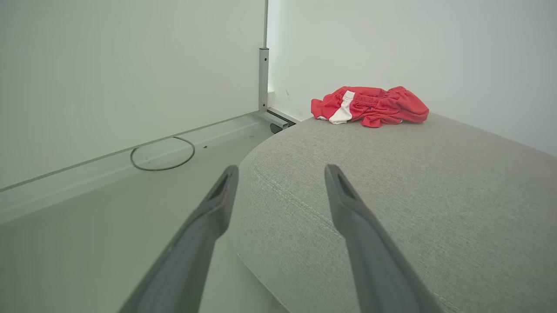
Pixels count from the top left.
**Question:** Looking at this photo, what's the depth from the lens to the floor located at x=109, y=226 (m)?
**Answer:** 0.564 metres

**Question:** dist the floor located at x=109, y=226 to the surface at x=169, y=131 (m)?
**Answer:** 0.392 metres

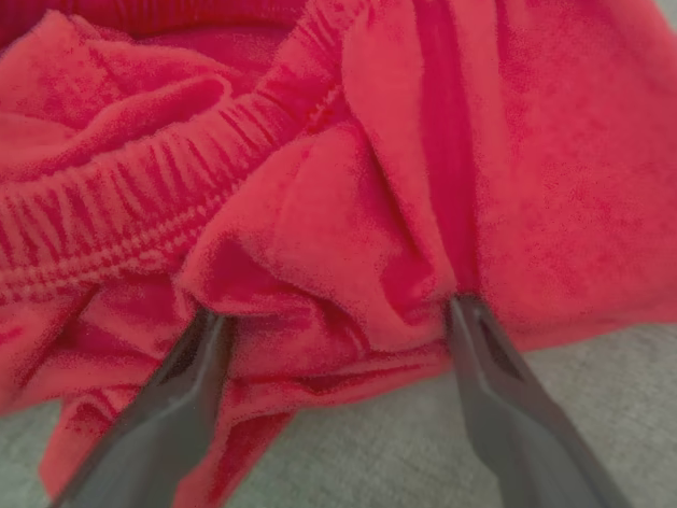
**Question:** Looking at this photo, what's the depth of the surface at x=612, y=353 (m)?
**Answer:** 0.110 metres

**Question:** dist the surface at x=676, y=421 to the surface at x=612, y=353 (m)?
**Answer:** 0.018 metres

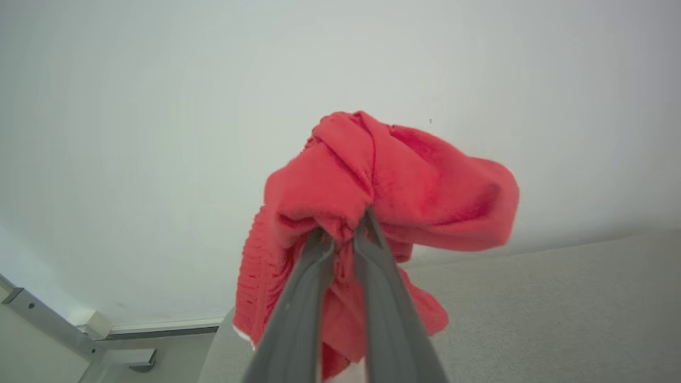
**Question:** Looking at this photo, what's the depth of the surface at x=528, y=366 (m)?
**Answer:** 0.336 metres

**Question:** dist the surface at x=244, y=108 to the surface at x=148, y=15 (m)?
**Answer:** 0.175 metres

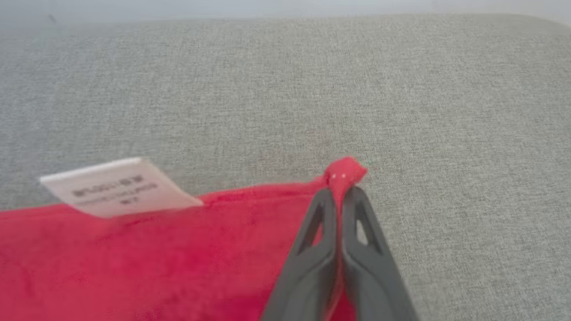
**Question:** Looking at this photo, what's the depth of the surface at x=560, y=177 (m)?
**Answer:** 0.181 metres

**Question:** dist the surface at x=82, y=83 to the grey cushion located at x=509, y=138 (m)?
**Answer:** 0.248 metres

